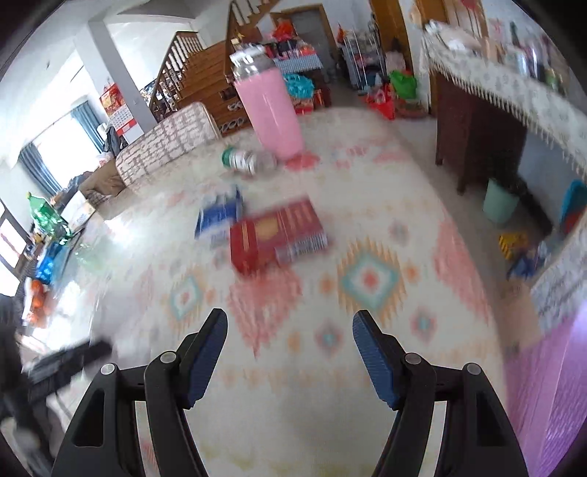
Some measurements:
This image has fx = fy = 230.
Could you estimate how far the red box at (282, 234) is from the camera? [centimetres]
approximately 19.7 cm
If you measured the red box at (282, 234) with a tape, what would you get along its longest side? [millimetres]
approximately 84 mm
